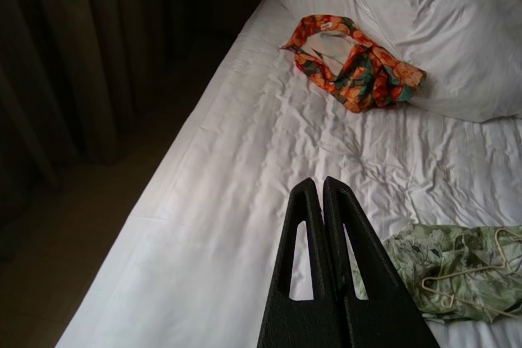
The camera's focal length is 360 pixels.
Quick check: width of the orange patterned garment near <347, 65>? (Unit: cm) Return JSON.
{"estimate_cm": 19.6}
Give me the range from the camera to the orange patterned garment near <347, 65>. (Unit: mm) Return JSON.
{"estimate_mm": 1038}
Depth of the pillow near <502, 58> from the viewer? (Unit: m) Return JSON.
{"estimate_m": 1.037}
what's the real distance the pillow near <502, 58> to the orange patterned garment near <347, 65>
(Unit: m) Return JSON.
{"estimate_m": 0.453}
